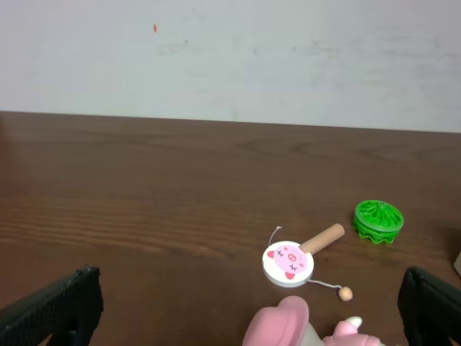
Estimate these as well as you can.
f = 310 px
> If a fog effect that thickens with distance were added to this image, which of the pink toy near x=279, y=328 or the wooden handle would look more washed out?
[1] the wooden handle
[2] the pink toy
1
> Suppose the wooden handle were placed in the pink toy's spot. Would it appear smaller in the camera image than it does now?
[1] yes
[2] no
2
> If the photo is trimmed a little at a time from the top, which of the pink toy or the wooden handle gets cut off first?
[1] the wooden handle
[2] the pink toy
1
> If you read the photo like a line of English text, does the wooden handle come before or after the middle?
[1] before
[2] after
2
